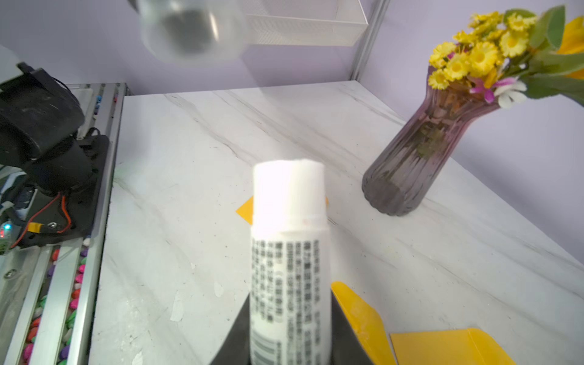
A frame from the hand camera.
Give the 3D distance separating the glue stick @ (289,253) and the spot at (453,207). 18.9 in
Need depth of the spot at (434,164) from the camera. 11.7 in
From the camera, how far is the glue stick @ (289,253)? 2.1 in
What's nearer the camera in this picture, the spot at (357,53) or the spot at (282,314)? the spot at (282,314)
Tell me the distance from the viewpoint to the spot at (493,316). 11.0 in
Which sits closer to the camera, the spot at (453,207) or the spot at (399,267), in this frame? the spot at (399,267)
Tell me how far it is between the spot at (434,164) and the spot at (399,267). 5.9 in
